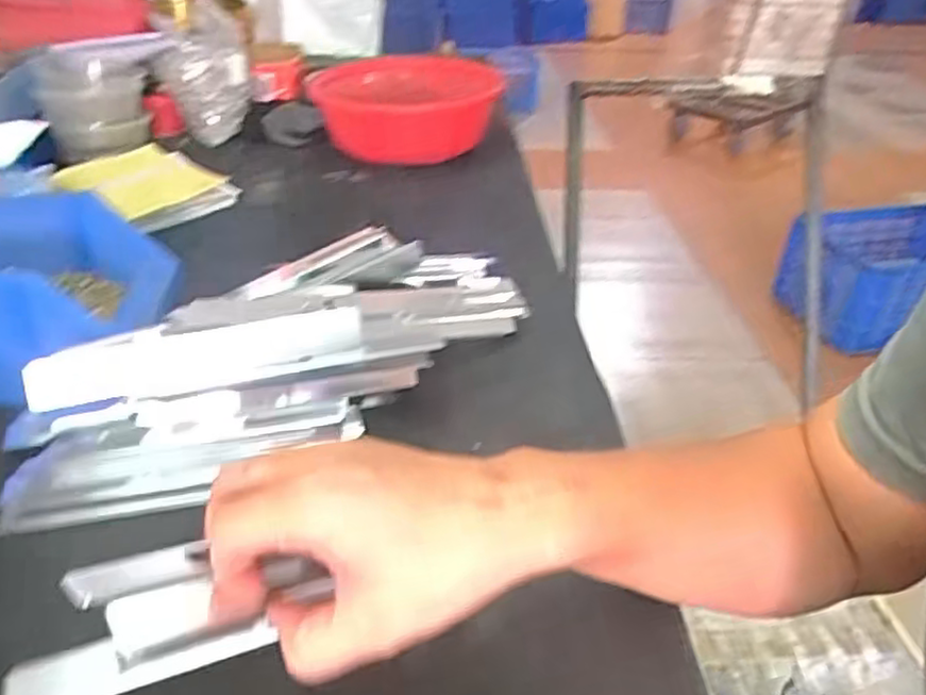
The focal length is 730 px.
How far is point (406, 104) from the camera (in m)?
0.997
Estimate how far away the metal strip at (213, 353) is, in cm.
48.1
